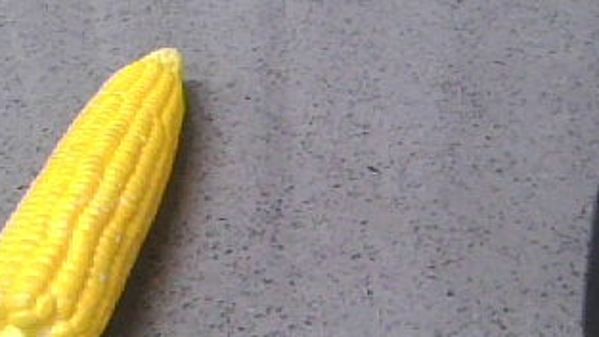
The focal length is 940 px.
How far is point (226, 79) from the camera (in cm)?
48.2
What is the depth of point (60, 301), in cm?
30.9
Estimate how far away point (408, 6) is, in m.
0.532
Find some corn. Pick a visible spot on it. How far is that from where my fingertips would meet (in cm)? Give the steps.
Where the fingertips would meet: pixel (299, 297), depth ~ 11.7 cm
Corn: pixel (58, 263), depth ~ 31.7 cm
Ahead = object depth - fingertip depth = 31.7 - 11.7 = 20.0 cm
Right of the fingertips ~ -7.6 cm
Down from the fingertips ~ 4.3 cm
Total distance = sqrt(ahead**2 + right**2 + down**2) = sqrt(20.0**2 + (-7.6)**2 + 4.3**2) = 21.8 cm
